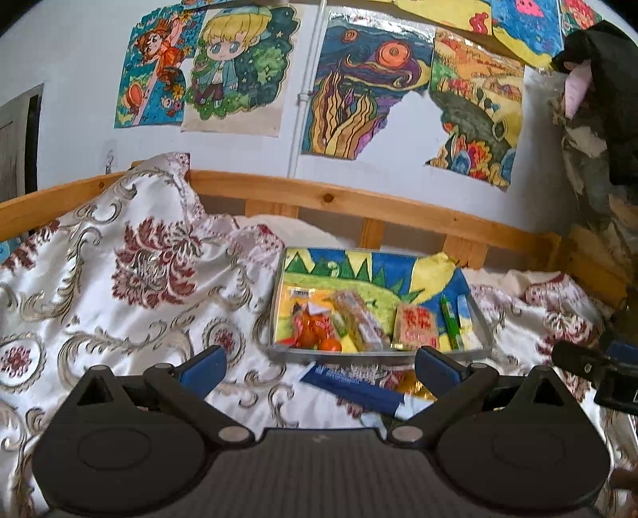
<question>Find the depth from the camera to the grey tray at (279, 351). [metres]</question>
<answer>It's about 0.387 m away.</answer>
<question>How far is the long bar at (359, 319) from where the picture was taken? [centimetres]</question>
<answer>Approximately 43.4 cm.</answer>
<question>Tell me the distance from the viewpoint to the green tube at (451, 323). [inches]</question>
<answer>Roughly 18.3 in from the viewpoint.</answer>
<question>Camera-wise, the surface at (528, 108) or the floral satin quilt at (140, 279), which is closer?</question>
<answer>Looks like the floral satin quilt at (140, 279).</answer>
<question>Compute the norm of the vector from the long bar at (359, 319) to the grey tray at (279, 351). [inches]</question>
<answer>It comes to 5.0 in.</answer>
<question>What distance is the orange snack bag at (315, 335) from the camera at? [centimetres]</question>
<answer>About 40.9 cm.</answer>
